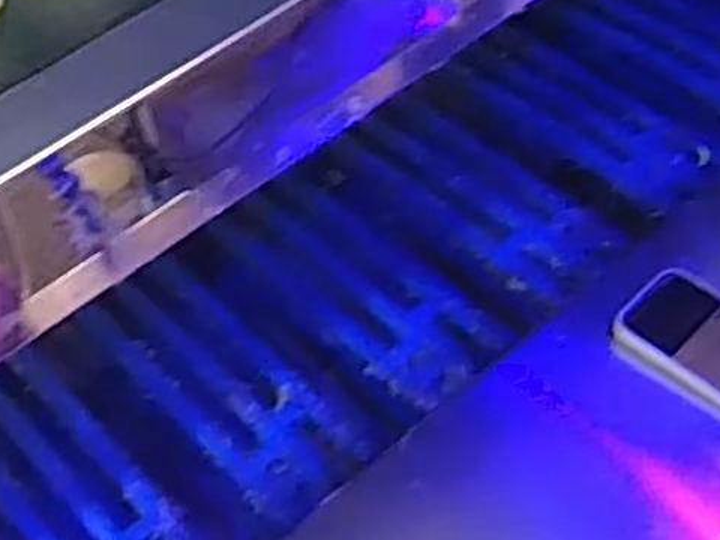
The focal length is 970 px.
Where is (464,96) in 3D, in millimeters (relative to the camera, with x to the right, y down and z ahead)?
(100, -164, 972)

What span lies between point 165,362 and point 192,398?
0.043 m

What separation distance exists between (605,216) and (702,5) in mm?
335

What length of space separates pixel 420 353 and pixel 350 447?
0.351ft

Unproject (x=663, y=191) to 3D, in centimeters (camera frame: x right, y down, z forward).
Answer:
(26.3, -6.5, 86.4)

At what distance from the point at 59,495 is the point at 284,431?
0.179 meters

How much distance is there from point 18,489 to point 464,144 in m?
0.505

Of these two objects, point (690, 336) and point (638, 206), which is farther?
point (638, 206)

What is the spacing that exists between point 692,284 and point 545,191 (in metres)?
0.198

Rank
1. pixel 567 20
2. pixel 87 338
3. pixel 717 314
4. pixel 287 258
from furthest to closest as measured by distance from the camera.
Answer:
pixel 567 20, pixel 287 258, pixel 87 338, pixel 717 314

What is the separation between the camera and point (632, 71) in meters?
1.005

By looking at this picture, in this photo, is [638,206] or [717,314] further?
[638,206]

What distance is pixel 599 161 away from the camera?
0.909 m

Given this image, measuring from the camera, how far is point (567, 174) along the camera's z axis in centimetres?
90.7

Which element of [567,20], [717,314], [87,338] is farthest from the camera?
[567,20]

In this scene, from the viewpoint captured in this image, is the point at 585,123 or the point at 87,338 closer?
the point at 87,338

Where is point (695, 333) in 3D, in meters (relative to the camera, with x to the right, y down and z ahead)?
(0.248, 0.049, 0.725)

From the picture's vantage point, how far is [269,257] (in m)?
0.929

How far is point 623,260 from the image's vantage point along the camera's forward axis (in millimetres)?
830

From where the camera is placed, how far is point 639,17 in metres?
1.058

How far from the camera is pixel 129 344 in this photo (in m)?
0.803

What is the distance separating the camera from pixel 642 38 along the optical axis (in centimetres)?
103.5

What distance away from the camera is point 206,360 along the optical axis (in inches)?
31.15
